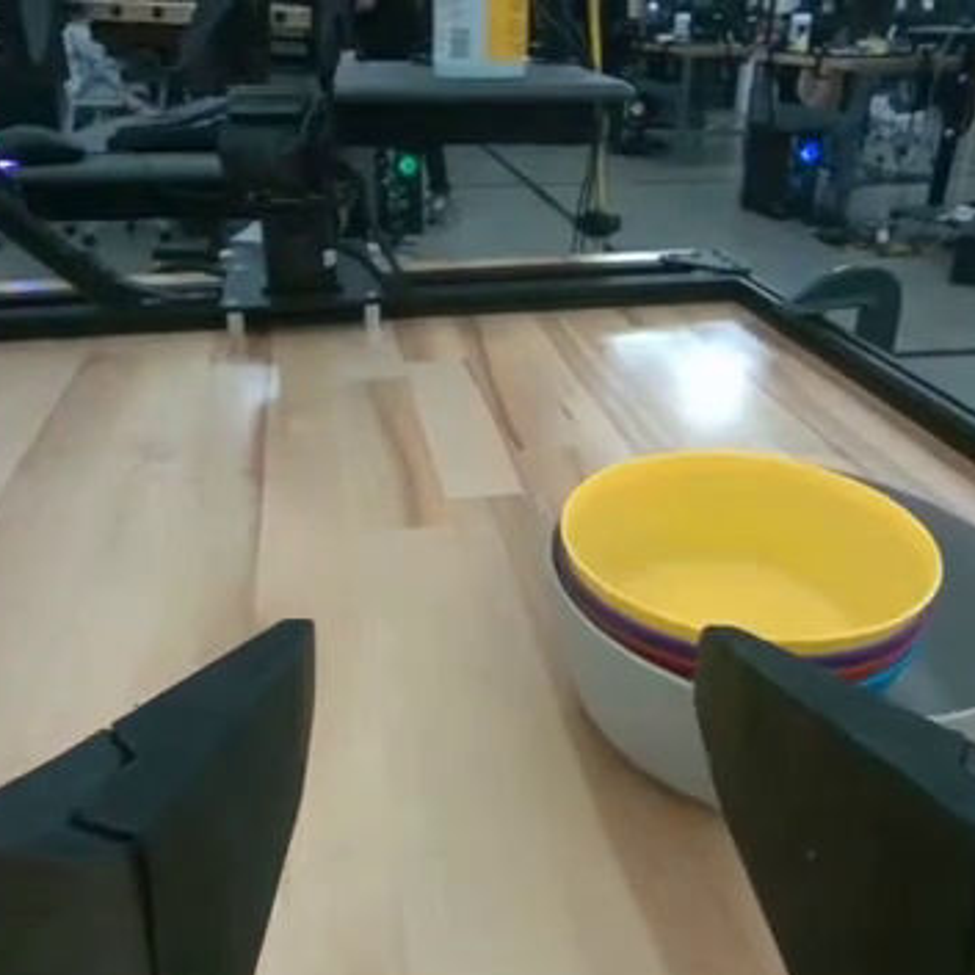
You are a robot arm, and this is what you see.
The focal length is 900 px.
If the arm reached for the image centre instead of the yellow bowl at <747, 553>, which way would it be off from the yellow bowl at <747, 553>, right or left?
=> left
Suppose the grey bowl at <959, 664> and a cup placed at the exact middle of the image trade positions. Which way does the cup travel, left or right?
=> right
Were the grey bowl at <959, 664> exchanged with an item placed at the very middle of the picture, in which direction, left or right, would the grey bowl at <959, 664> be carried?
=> left
